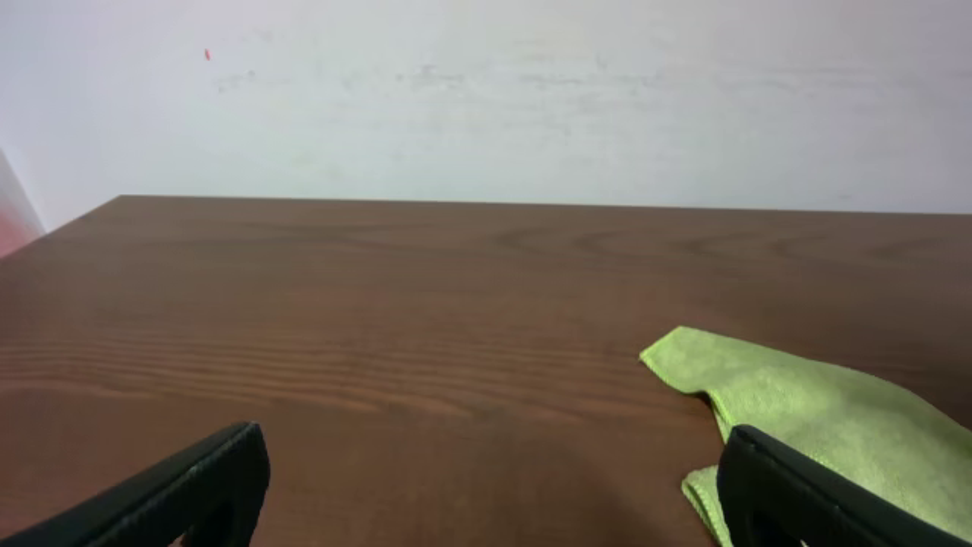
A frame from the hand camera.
Q: lateral offset of the cloth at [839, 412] from the end effector's fingertips.
Answer:
Right: 0.229 meters
How far ahead of the fingertips is the cloth, measured along the gripper's pointing direction?
Answer:
About 0.177 meters
